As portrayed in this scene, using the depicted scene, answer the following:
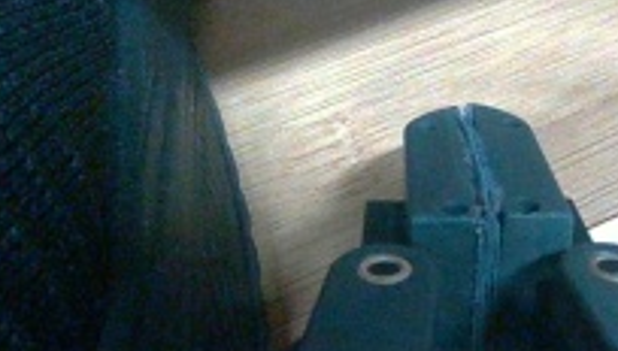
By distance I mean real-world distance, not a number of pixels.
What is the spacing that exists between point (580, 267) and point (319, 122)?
0.222 feet

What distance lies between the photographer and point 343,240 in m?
0.11

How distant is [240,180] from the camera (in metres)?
0.12

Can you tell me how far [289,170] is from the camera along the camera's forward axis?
12.3 cm

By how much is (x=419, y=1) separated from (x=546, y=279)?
83 mm

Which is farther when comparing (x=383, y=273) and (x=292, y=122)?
(x=292, y=122)

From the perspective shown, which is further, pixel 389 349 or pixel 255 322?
pixel 255 322

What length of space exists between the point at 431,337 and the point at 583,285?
1.8 centimetres

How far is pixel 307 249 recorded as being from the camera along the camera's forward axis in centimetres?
11.4

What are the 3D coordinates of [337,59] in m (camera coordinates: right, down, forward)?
(0.006, -0.024, 0.134)

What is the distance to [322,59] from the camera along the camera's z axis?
0.14 meters

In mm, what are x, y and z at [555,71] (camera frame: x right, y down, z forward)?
(49, -21, 124)

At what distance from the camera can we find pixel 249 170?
124 millimetres

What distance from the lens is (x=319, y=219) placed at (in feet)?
0.38

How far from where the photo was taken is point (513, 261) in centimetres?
7.5

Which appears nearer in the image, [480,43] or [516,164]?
[516,164]
